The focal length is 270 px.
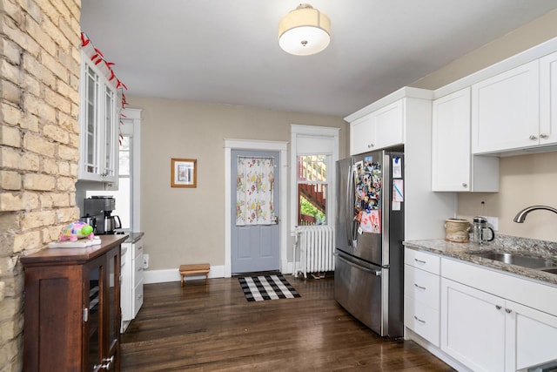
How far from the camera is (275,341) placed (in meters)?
2.46

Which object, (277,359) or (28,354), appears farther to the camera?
(277,359)

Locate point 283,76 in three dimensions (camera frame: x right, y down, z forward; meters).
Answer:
(0.06, -1.28, 3.16)

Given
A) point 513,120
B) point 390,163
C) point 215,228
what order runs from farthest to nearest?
1. point 215,228
2. point 390,163
3. point 513,120

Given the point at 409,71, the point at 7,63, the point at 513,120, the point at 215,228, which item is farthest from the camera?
the point at 215,228

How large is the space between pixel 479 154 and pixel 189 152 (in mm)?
3548

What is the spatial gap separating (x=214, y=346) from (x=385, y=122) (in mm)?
2669

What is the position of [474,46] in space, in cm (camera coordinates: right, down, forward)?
(180, -128, 249)

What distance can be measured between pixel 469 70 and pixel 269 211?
3134 mm

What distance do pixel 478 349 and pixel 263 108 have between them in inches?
151

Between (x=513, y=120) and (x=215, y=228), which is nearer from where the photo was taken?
(x=513, y=120)

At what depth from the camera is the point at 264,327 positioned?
272 cm

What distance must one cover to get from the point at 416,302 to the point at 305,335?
1047 millimetres

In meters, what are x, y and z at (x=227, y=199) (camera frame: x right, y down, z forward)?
(-0.79, 0.20, 4.22)

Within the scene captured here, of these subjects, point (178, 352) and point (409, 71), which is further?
point (409, 71)

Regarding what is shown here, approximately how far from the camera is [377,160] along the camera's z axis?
2594mm

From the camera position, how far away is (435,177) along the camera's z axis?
259 centimetres

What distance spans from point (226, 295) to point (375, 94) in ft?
11.0

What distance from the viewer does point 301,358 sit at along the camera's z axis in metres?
2.21

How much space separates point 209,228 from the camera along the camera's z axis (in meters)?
4.16

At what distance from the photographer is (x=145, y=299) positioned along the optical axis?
11.0 feet

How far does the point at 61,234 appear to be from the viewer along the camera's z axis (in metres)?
1.48

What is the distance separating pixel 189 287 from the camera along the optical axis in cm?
379
